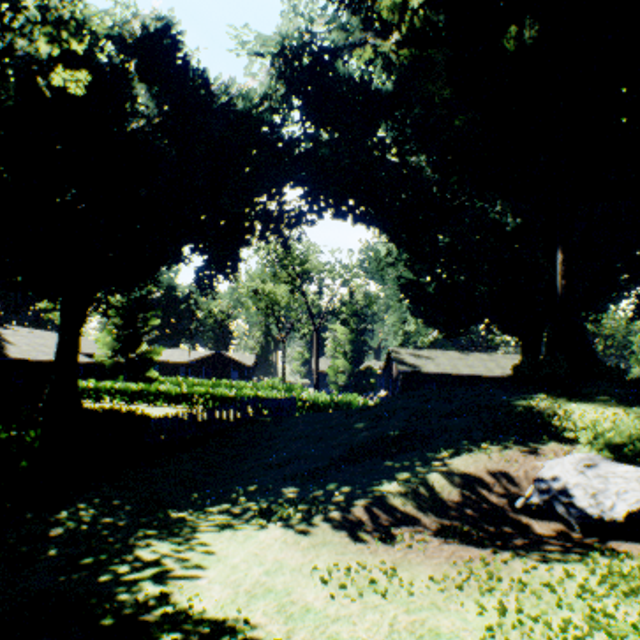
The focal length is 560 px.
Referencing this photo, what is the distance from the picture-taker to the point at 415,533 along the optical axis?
36.7ft

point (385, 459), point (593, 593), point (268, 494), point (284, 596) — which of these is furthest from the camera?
point (385, 459)

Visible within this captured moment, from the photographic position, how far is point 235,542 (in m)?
10.5

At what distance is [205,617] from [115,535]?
5.50 meters

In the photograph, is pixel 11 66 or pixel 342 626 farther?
pixel 11 66

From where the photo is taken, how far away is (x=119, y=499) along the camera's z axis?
1621cm

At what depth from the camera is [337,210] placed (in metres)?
27.9

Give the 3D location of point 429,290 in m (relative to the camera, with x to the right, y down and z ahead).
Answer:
(8.09, -2.46, 42.30)

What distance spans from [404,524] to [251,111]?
28171 millimetres

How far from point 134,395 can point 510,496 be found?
44151 mm

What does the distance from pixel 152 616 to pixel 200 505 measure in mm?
6642

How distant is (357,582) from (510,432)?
964 centimetres

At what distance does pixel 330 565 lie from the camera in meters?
9.13

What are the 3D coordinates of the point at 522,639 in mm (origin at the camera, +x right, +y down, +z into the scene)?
(2327, 3630, 6990)

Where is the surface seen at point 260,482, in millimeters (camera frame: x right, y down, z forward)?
(-1724, 4467, 16452)

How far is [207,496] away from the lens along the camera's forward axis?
15.5 meters

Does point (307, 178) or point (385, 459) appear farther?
point (307, 178)

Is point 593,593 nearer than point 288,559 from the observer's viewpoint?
Yes

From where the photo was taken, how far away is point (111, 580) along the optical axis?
9.12 m

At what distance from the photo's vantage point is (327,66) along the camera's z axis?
2870cm

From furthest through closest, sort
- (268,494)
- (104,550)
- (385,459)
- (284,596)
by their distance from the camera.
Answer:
(385,459) > (268,494) > (104,550) > (284,596)

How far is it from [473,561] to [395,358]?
45030mm

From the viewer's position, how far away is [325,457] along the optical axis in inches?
732
